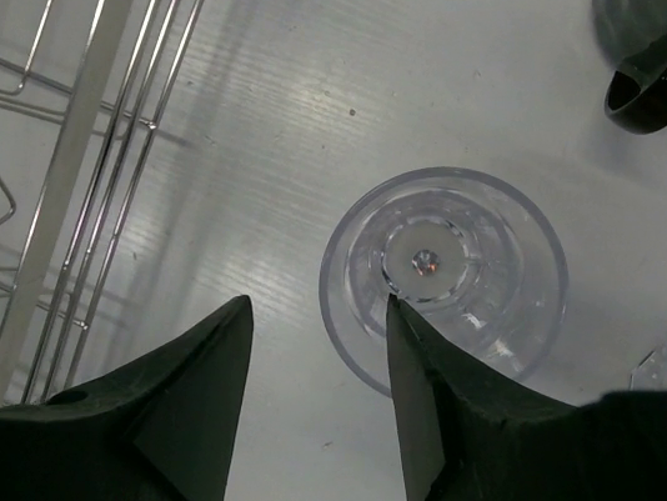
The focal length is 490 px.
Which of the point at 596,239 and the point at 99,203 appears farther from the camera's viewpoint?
the point at 99,203

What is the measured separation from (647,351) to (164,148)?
273 mm

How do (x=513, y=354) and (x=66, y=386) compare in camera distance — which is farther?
(x=66, y=386)

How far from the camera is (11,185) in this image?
276 millimetres

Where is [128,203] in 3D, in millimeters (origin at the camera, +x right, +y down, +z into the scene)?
(-113, -26, 269)

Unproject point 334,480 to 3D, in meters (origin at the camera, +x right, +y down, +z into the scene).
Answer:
(0.000, 0.128, 0.273)

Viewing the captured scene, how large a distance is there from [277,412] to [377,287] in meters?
0.090

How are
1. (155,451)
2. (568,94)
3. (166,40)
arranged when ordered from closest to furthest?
(155,451)
(568,94)
(166,40)

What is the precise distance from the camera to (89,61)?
0.152 m

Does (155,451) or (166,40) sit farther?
(166,40)

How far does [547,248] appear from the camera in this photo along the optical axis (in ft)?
0.802

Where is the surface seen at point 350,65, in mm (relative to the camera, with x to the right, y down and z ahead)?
(9, -94, 247)

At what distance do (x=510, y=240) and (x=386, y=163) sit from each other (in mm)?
74

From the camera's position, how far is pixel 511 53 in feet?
0.780

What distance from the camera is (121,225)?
271 millimetres

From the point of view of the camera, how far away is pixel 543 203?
0.244 m

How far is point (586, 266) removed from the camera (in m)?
0.245

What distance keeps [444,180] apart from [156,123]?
154mm

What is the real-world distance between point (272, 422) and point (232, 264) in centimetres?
9.1

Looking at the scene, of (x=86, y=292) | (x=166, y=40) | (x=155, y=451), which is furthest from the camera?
(x=86, y=292)

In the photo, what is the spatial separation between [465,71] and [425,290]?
0.111 meters

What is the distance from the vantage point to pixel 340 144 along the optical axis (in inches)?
9.94

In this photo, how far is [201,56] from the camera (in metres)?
0.256
